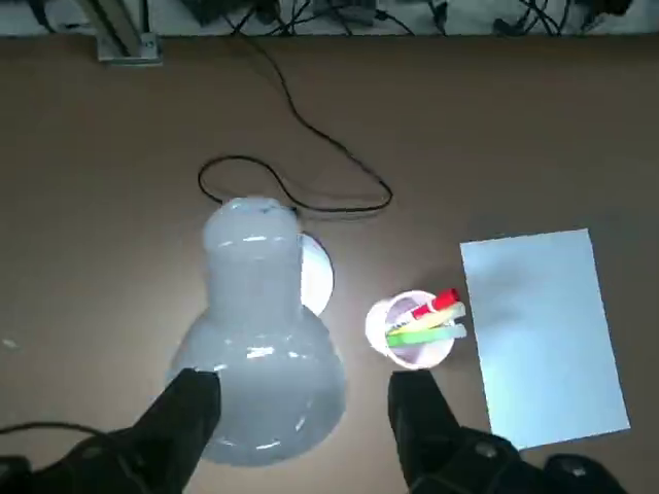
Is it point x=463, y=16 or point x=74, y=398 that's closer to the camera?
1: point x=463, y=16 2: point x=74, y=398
2: point x=74, y=398
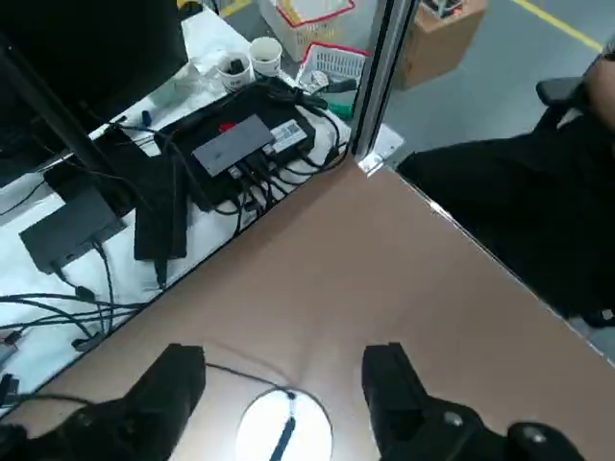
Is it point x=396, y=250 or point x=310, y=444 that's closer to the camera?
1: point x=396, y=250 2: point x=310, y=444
2: point x=310, y=444
